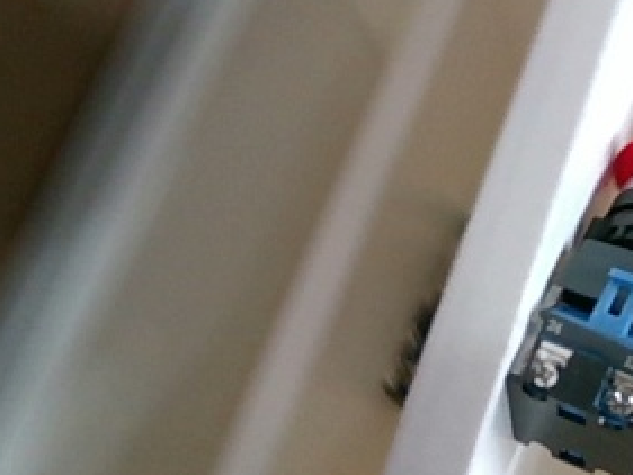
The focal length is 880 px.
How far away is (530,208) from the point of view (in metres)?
0.123

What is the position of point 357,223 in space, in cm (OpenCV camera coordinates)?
(1.1, -0.4, 23.6)

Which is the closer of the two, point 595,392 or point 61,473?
point 595,392

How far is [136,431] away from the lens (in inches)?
11.58

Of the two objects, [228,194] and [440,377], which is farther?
[228,194]

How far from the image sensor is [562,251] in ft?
0.521

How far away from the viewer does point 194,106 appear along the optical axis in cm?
27.3

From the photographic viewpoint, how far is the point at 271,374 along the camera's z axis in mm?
233

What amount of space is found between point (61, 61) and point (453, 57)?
0.111 meters

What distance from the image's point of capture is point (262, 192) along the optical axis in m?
0.311

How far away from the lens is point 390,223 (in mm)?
250

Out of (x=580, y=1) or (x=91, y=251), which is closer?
(x=580, y=1)

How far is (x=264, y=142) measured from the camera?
304mm

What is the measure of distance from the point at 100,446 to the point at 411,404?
0.605 ft

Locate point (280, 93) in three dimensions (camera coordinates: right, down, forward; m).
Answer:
(-0.011, -0.049, 0.302)

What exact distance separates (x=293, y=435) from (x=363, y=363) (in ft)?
0.121

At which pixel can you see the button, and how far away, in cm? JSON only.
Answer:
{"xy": [631, 323], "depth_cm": 15.4}
